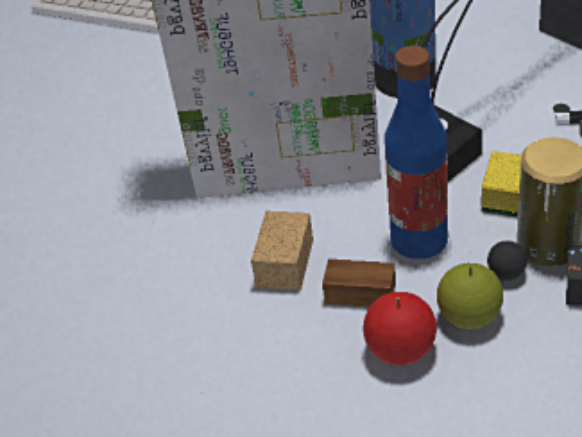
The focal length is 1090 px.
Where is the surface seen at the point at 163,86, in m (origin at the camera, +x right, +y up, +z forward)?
(-0.152, 0.160, 1.362)

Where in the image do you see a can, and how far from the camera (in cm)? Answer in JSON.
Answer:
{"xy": [552, 199], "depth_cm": 101.0}

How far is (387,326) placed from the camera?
97.2 centimetres

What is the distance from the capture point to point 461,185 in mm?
1180

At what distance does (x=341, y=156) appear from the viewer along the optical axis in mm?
1176

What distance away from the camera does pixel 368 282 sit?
3.451 feet

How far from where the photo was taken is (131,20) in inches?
57.08

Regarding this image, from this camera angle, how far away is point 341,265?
1.071 meters

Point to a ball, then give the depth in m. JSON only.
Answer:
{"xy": [507, 260], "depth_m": 1.044}

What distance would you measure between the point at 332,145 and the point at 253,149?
0.083m

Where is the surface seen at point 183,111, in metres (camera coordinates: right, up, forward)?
(-0.107, 0.108, 1.128)

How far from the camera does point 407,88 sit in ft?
3.210

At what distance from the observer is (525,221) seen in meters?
1.051
